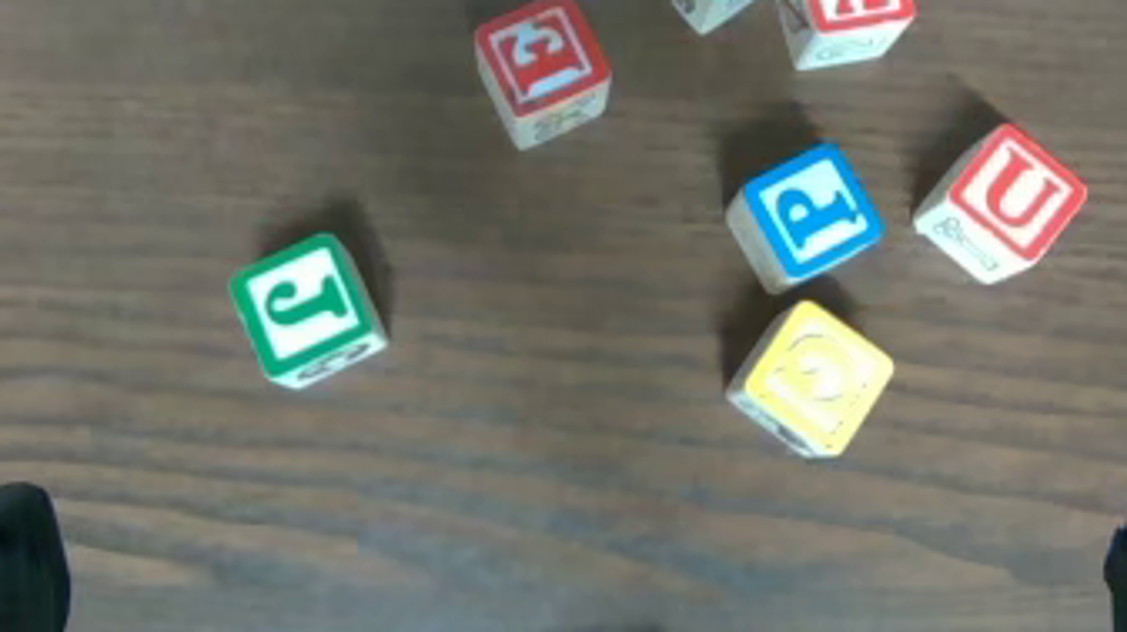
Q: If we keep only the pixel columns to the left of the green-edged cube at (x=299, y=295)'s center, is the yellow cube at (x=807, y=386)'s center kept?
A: No.
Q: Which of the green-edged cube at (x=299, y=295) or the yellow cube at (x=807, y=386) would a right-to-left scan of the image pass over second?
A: The green-edged cube.
